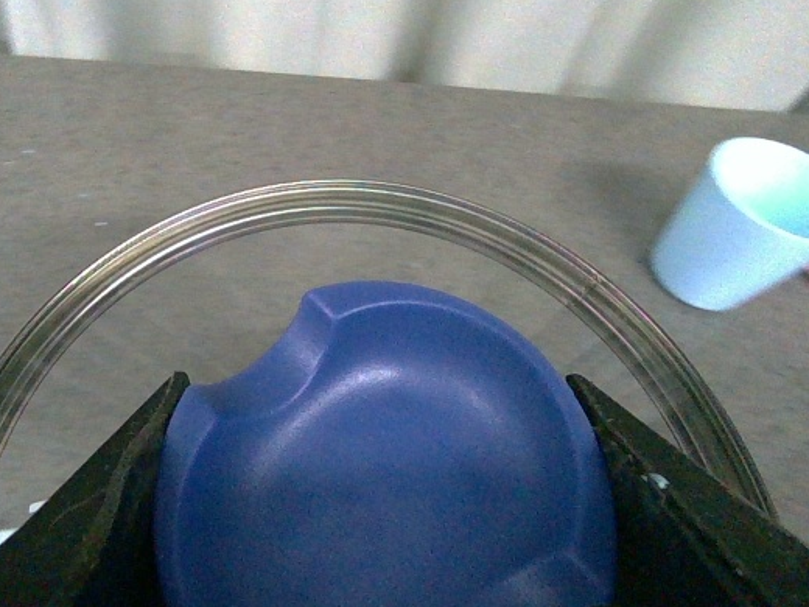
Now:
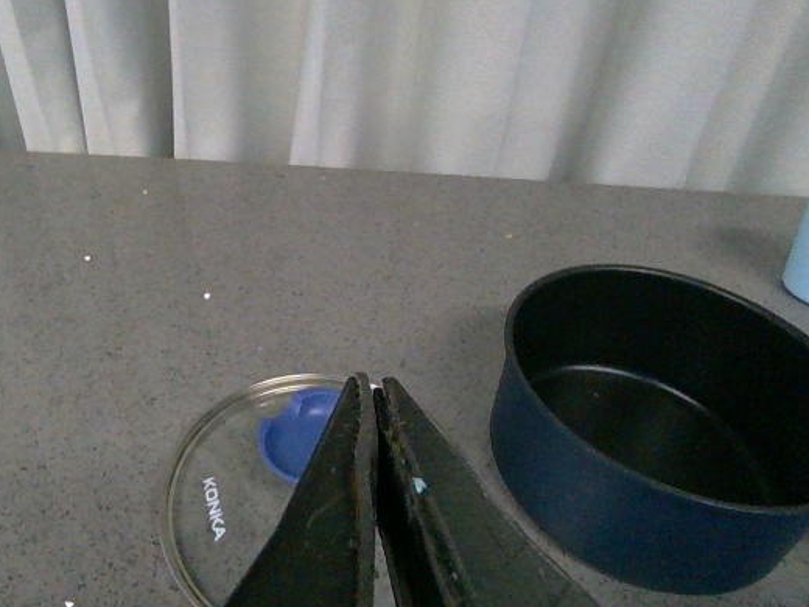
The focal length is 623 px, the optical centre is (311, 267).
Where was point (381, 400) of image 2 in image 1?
on the gripper
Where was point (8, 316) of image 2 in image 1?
out of view
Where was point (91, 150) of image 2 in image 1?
out of view
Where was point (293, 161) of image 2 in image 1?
[15, 49]
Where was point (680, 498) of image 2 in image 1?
out of view
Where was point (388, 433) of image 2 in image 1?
on the gripper
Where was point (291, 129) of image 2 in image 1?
[1, 1]
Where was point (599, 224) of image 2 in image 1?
[439, 163]
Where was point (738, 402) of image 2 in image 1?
hidden
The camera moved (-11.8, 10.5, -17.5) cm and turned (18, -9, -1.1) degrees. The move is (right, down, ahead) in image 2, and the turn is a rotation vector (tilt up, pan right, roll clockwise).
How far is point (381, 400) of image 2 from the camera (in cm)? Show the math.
Match in image 1: it moves with the camera, so can't triangulate
Depth by eye ≈ 9.0 cm
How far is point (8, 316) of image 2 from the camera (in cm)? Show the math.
Match in image 1: out of view, so can't triangulate
Depth by eye ≈ 47.0 cm
